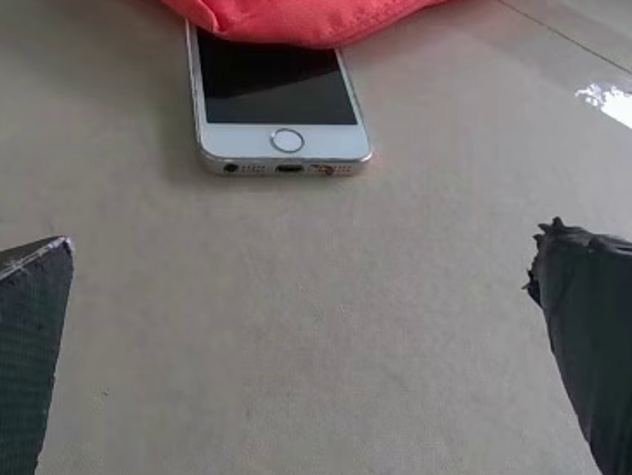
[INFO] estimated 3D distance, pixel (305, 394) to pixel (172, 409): 32mm.
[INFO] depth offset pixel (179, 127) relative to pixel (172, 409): 59mm.
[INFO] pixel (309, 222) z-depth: 201mm.
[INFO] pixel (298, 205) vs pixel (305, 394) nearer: Pixel (305, 394).
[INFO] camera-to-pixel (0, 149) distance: 194mm.
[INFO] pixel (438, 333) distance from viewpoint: 184mm.
